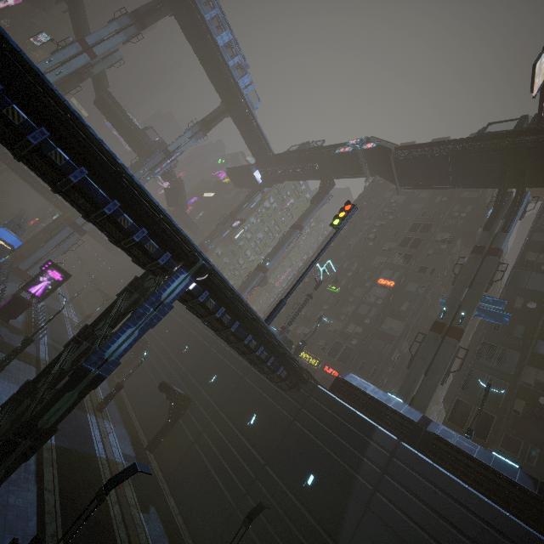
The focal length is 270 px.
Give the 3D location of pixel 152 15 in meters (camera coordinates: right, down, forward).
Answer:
(-17.38, -37.30, 39.59)

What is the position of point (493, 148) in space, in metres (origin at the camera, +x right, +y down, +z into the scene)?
(20.33, -11.35, 24.97)

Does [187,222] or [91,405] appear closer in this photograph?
[91,405]

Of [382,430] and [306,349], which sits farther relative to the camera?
[306,349]

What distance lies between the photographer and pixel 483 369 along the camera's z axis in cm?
2345

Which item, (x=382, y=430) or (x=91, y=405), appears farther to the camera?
(x=91, y=405)

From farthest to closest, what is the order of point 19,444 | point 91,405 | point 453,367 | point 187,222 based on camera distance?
point 187,222, point 453,367, point 91,405, point 19,444

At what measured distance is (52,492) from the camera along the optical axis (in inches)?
497

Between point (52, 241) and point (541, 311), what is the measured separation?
57.7 metres

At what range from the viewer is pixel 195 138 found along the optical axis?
47.2 meters

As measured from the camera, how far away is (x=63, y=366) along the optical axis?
11461 mm

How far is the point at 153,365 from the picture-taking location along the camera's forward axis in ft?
97.1

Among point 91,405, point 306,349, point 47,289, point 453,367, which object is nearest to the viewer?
point 91,405

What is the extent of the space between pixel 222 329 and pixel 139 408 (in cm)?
1894

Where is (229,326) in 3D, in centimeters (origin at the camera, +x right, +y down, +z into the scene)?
(-222, 289, 1435)

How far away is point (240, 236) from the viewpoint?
68812 mm

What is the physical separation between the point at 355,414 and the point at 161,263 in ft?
47.7

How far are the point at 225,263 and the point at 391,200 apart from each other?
136 ft

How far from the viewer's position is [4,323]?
2316 centimetres

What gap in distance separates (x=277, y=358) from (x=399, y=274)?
23.7 metres

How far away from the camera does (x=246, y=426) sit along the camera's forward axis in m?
20.0

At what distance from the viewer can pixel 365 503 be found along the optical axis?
13945 mm

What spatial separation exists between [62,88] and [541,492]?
2632 inches
